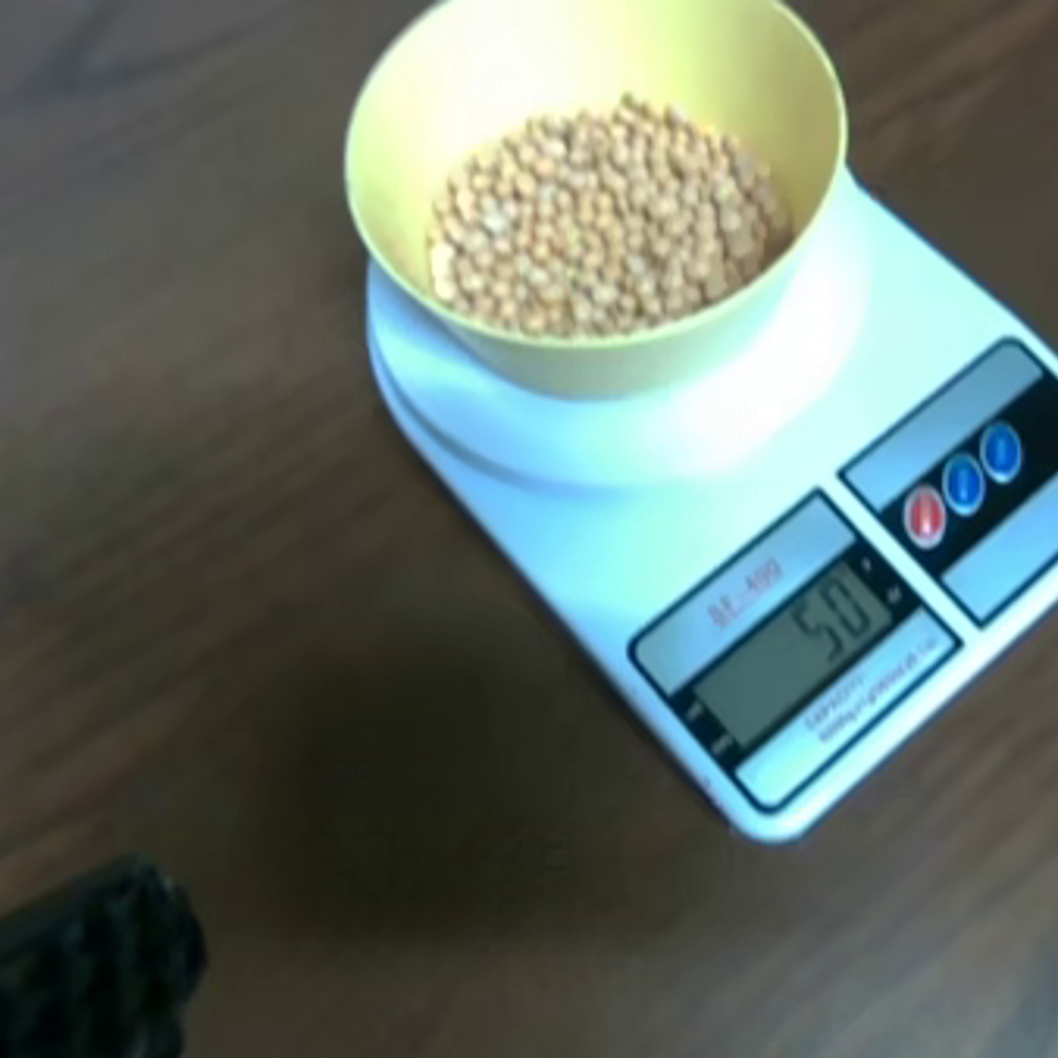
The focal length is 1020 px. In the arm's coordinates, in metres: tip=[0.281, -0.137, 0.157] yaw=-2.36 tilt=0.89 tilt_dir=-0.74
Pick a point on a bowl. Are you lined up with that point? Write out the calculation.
Bowl: pixel (493, 64)
Going straight down, the gripper lands at: (708, 988)
Gap right in the image ~ -0.056 m
Gap up in the image ~ 0.226 m
Image right, in the arm's axes = (cos(yaw), sin(yaw)) = (cos(-2.36), sin(-2.36)) = (-0.710, -0.704)
Image up, in the arm's axes = (-sin(yaw), cos(yaw)) = (0.704, -0.710)
Move = gap right * image right + gap up * image up = -0.056 * (-0.710, -0.704) + 0.226 * (0.704, -0.710) = (0.199, -0.121) m
New position = tip + move = (0.281, -0.137) + (0.199, -0.121) = (0.480, -0.258) m
Length of the move = sqrt(0.199**2 + (-0.121)**2) = 0.233 m
Lined up (within 0.02 m)? 0.233 >= 0.02, so no
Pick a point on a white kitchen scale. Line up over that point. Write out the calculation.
White kitchen scale: pixel (799, 527)
Going straight down, the gripper lands at: (708, 988)
Gap right in the image ~ 0.024 m
Gap up in the image ~ 0.111 m
Image right, in the arm's axes = (cos(yaw), sin(yaw)) = (cos(-2.36), sin(-2.36)) = (-0.710, -0.704)
Image up, in the arm's axes = (-sin(yaw), cos(yaw)) = (0.704, -0.710)
Move = gap right * image right + gap up * image up = 0.024 * (-0.710, -0.704) + 0.111 * (0.704, -0.710) = (0.061, -0.096) m
New position = tip + move = (0.281, -0.137) + (0.061, -0.096) = (0.342, -0.233) m
Length of the move = sqrt(0.061**2 + (-0.096)**2) = 0.114 m
Lined up already (within 0.02 m)? 0.114 >= 0.02, so no
